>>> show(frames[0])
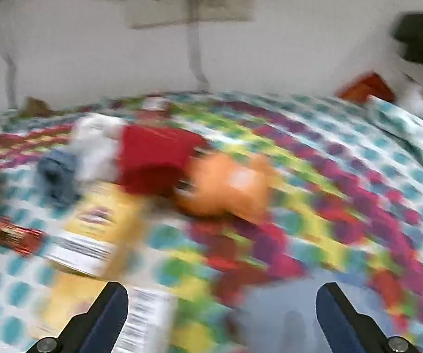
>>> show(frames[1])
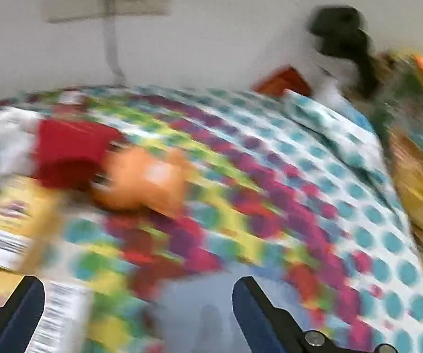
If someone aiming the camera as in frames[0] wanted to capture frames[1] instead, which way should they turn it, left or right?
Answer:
right
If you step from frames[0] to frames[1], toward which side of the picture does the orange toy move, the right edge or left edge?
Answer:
left edge
